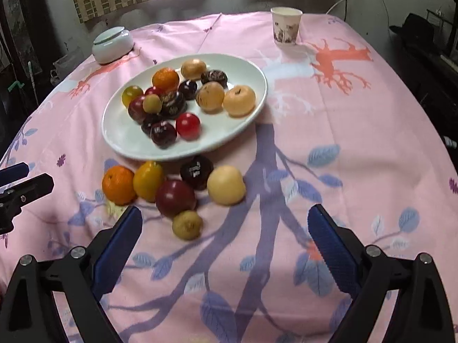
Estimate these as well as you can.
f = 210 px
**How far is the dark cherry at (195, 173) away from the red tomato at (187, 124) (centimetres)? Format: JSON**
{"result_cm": 6.8}

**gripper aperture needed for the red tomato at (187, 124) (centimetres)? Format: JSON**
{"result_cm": 3.1}

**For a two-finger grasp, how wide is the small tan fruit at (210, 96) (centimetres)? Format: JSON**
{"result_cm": 3.6}

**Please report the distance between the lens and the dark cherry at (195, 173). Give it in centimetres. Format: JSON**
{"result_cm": 21.7}

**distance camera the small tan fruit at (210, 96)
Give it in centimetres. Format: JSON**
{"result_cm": 27.7}

